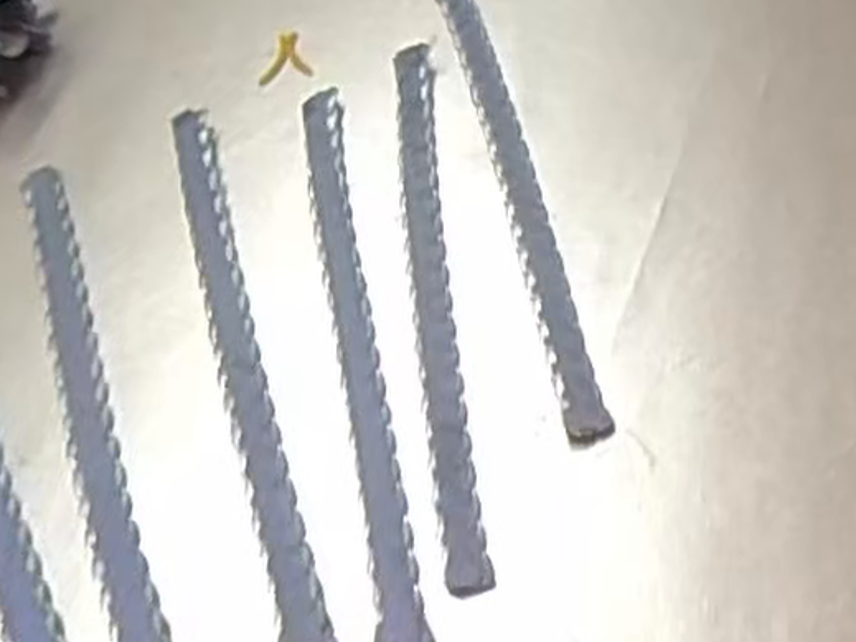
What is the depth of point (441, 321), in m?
0.352
